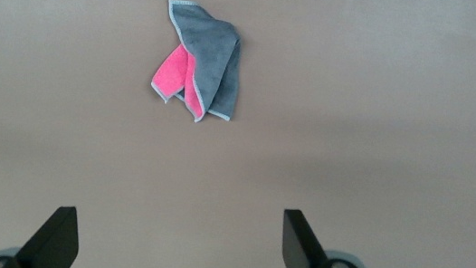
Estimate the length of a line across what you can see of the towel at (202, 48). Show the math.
Actual span ≈ 15.8 cm
Edge pixels: (190, 110), (209, 13)
Span in the image = √((209 - 190)² + (110 - 13)²) = 99 px
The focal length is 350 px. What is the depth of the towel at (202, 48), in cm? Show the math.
Distance from the camera = focal length · actual span / span in the image = 350 · 15.8 / 99 = 55.9 cm
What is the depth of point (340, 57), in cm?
57.1
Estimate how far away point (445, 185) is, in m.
0.610
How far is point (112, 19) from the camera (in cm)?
55.7
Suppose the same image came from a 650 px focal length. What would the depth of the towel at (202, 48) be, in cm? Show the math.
Distance from the camera = focal length · actual span / span in the image = 650 · 15.8 / 99 = 103.7 cm
